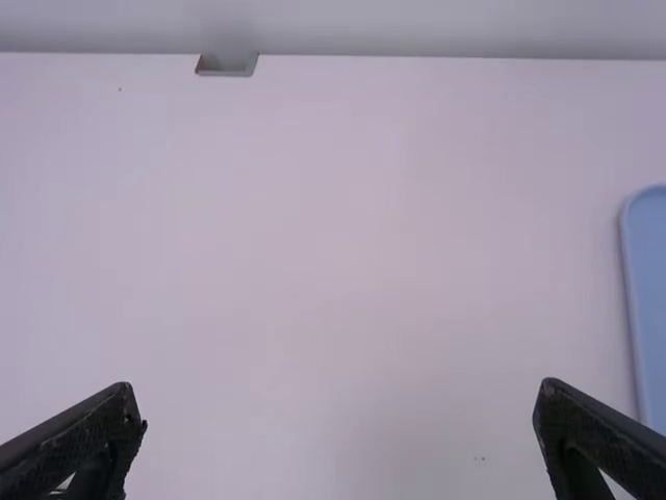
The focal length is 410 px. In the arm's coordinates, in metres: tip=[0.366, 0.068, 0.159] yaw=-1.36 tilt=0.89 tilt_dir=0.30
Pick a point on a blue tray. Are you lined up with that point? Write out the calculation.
Blue tray: pixel (648, 303)
Going straight down, the gripper lands at: (373, 429)
Gap right in the picture: about 0.193 m
Gap up in the picture: about 0.075 m
Picture right, in the arm's axes = (cos(yaw), sin(yaw)) = (cos(-1.36), sin(-1.36)) = (0.209, -0.978)
Picture up, in the arm's axes = (-sin(yaw), cos(yaw)) = (0.978, 0.209)
Move = gap right * picture right + gap up * picture up = 0.193 * (0.209, -0.978) + 0.075 * (0.978, 0.209) = (0.114, -0.173) m
Target = tip + move = (0.366, 0.068) + (0.114, -0.173) = (0.480, -0.105) m
Distance to move = sqrt(0.114^2 + (-0.173)^2) = 0.207 m
Lined up (within 0.02 m)? 0.207 >= 0.02, so no
